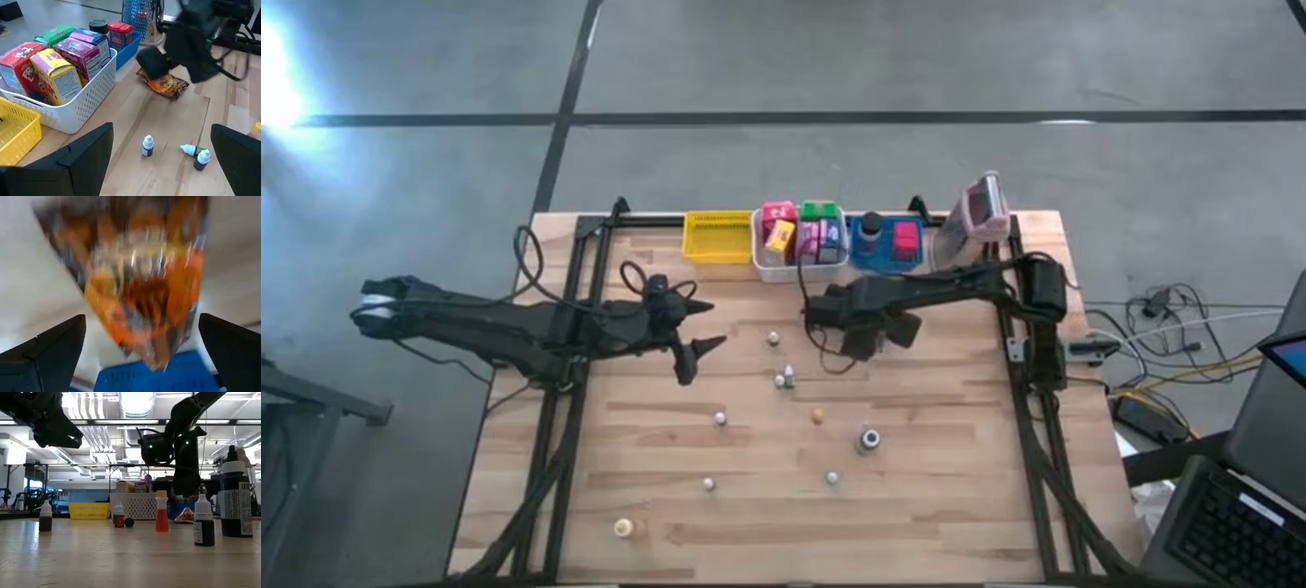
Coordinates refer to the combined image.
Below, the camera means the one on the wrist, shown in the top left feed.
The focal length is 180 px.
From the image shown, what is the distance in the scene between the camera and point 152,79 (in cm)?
30.6

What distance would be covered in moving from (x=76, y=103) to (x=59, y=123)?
53mm

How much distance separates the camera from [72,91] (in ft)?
0.97

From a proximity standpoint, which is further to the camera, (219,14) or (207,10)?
(219,14)

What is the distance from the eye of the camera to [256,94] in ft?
1.33

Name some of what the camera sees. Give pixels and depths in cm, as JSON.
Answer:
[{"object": "blue bin", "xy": [129, 46], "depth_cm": 48.9}, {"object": "white bin", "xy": [85, 103], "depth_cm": 32.3}, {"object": "orange-brown packet", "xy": [162, 84], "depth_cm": 41.5}]

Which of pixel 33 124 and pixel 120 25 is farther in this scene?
pixel 120 25

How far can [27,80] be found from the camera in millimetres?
307

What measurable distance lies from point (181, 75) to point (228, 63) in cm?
16.5

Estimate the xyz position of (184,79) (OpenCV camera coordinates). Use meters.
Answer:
(0.142, -0.048, 0.451)

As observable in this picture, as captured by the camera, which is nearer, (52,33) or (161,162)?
(161,162)

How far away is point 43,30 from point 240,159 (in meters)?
3.02

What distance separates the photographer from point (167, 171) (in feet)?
0.92

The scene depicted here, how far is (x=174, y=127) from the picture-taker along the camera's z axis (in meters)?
0.34

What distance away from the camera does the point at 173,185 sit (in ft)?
0.87

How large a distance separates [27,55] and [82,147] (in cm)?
27.5

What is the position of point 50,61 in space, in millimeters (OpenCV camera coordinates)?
(-117, -54, 271)

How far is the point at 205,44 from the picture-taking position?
0.663 ft
